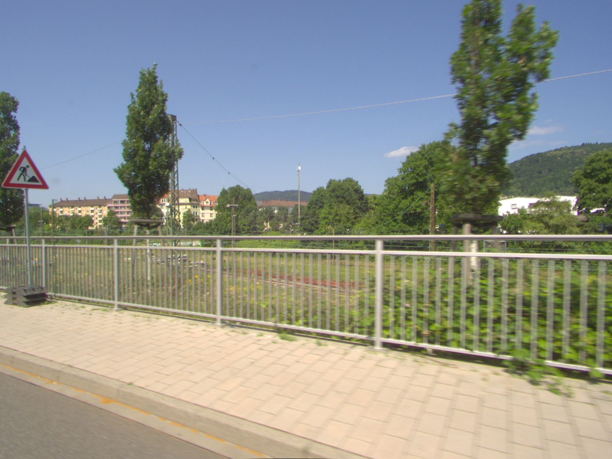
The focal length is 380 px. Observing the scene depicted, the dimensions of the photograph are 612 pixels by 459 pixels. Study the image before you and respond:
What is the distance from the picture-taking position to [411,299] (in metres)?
4.99

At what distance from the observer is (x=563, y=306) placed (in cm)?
399

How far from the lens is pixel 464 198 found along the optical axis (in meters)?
5.40

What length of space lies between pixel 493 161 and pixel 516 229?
73686mm

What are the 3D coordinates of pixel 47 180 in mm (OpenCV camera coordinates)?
(-5311, -966, 7480)

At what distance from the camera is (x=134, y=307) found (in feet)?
23.0

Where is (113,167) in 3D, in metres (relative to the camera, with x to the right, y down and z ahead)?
(-4.26, -1.32, 8.12)

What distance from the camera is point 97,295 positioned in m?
8.52

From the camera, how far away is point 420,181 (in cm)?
7972

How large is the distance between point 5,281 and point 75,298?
2.25 metres

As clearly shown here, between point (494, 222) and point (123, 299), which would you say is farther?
point (123, 299)

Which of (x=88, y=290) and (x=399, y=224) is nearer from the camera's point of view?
(x=88, y=290)

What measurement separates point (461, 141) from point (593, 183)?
75.6 meters

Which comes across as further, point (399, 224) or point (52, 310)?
point (399, 224)

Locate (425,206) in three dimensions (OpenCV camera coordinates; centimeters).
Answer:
(2419, -448, 7772)

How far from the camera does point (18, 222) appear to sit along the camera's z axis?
1240 cm

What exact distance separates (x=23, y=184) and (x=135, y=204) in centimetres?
218

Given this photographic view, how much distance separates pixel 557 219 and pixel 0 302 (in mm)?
77391

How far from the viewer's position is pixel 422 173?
7990 cm

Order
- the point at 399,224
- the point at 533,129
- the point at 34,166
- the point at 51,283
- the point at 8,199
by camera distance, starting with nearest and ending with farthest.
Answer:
the point at 533,129
the point at 34,166
the point at 51,283
the point at 8,199
the point at 399,224

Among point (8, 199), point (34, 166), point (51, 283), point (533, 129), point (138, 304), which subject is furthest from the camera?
point (8, 199)

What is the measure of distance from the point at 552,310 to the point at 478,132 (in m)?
2.28

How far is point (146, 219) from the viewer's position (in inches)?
342
